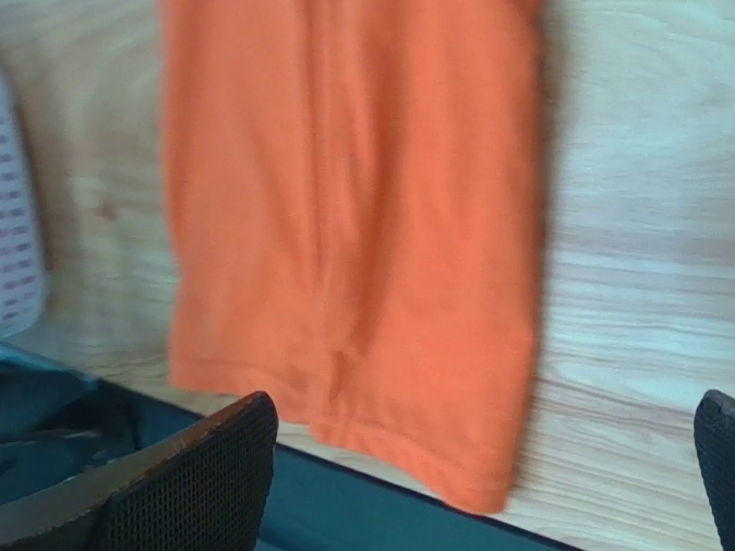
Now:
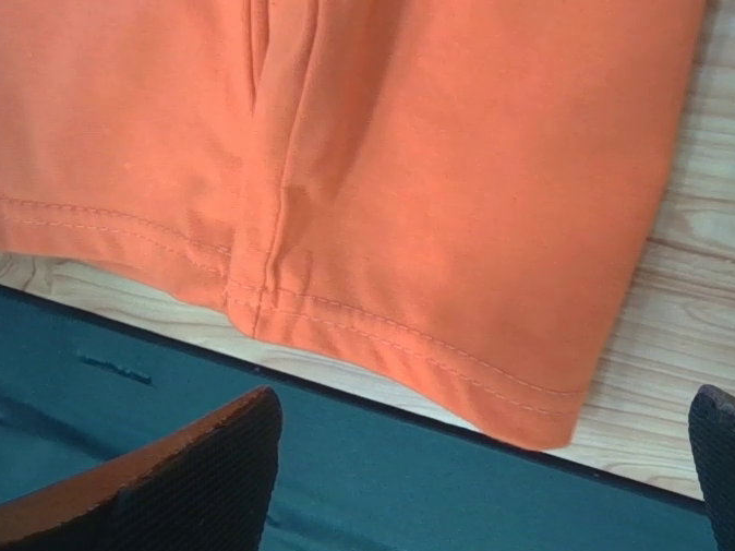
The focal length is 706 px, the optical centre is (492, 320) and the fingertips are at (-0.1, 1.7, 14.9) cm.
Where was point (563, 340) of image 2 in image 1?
[484, 443]
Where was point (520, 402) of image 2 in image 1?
[468, 483]
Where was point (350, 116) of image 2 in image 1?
[368, 310]
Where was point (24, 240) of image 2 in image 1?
[201, 382]
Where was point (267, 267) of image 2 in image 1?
[328, 399]
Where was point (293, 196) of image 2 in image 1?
[339, 357]
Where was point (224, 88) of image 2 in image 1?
[305, 293]
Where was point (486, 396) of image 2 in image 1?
[448, 479]
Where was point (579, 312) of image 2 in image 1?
[494, 425]
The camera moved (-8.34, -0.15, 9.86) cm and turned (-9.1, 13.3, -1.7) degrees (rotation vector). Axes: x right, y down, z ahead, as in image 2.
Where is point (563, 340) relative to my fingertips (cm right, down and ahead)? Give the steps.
Match in image 1: (484, 443)
Lens distortion: small
Corrected for the turn = (484, 443) rotated by (9.1, -13.3, 1.7) degrees = (316, 328)
Parallax in x = 316 - 563 = -247 px
Pixels from centre = 316 - 492 = -176 px
Depth = (focal length * move right - pixels from centre * move ahead) / parallax = (706 * (-8.34) - (-176) * 9.86) / (-247) = (-5888.04 - (-1735.36)) / (-247) = -4152.68 / (-247) = 16.8 cm
Right of the camera = (x - centre x) * depth / focal length = (563 - 492) * 16.8 / 706 = 1.7 cm
Down from the camera = (y - centre y) * depth / focal length = (340 - 320) * 16.8 / 706 = 0.5 cm
From the fingertips = (right, down, depth) - fingertips = (1.7, 0.5, 16.8) - (-0.1, 1.7, 14.9) = (1.8, -1.2, 1.9) cm
Is that point where the fingertips would close? no
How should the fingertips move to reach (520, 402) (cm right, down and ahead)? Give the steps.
Match in image 1: (468, 483)
Lens distortion: small
Corrected for the turn = (468, 483) rotated by (9.1, -13.3, 1.7) degrees = (299, 368)
Parallax in x = 299 - 520 = -221 px
Pixels from centre = 299 - 492 = -193 px
Depth = (focal length * move right - pixels from centre * move ahead) / parallax = (706 * (-8.34) - (-193) * 9.86) / (-221) = (-5888.04 - (-1902.98)) / (-221) = -3985.06 / (-221) = 18.0 cm
Right of the camera = (x - centre x) * depth / focal length = (520 - 492) * 18.0 / 706 = 0.7 cm
Down from the camera = (y - centre y) * depth / focal length = (402 - 320) * 18.0 / 706 = 2.1 cm
From the fingertips = (right, down, depth) - fingertips = (0.7, 2.1, 18.0) - (-0.1, 1.7, 14.9) = (0.8, 0.4, 3.1) cm
Is that point where the fingertips would close? no
